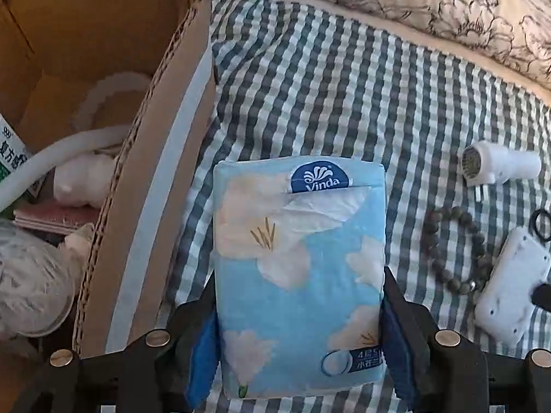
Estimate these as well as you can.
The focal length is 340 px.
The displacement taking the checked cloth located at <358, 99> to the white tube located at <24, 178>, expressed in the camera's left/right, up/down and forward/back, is 0.26 meters to the left, 0.08 meters down and 0.14 meters back.
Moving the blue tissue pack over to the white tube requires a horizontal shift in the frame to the left.
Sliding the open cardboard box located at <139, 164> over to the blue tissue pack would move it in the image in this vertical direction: down.
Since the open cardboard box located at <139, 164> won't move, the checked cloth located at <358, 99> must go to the left in the image to meet it.
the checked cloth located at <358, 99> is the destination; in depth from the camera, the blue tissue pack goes farther
